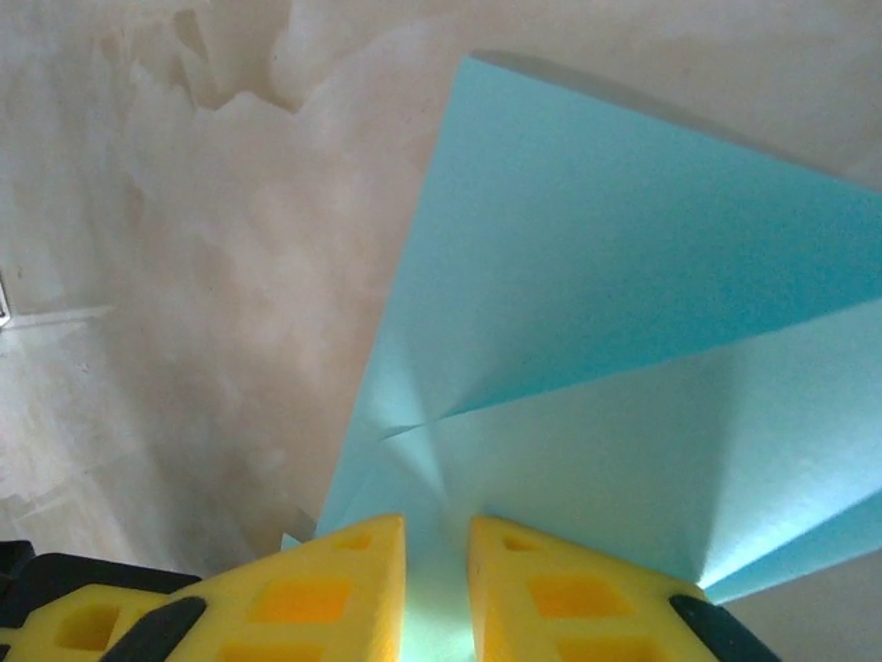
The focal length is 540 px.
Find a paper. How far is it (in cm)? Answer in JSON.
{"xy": [596, 244], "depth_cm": 7.2}
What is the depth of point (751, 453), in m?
0.065
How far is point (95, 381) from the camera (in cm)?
18.1
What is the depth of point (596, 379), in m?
0.075
